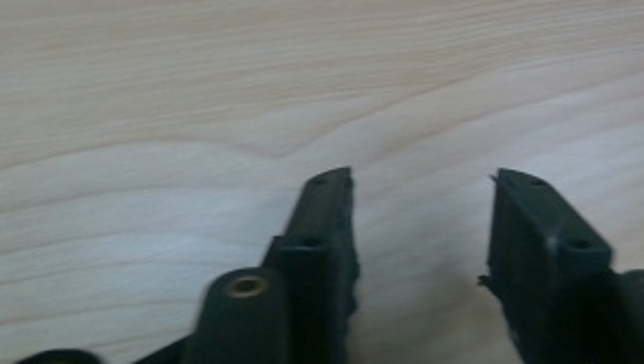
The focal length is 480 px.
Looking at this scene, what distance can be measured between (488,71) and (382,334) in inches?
3.27

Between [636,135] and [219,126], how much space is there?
0.117m

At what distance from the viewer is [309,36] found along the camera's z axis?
5.79 inches

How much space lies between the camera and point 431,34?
0.146m

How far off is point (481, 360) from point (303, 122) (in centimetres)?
7.6

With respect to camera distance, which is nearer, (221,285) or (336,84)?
(221,285)

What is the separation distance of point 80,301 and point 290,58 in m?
0.083

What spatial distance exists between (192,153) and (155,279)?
0.111 ft

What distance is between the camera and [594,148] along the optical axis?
126 millimetres

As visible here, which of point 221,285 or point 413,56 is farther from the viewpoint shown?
point 413,56

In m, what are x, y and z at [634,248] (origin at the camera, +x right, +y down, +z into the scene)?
(0.079, 0.017, 0.112)

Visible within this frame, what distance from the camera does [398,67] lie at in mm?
140

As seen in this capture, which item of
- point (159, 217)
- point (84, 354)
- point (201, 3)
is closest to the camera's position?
point (84, 354)

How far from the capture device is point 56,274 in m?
0.117

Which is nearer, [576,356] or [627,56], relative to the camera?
[576,356]

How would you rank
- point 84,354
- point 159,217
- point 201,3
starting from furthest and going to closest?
point 201,3 > point 159,217 > point 84,354

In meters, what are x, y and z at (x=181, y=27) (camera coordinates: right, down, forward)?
(-0.041, -0.046, 0.150)

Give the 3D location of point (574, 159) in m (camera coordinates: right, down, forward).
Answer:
(0.069, -0.006, 0.124)

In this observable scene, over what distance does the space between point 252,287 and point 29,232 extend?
76mm

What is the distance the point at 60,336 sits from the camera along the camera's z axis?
0.363 ft

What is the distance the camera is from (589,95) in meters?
0.134

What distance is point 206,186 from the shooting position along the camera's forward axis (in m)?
0.125

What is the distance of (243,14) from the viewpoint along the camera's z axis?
0.152 m
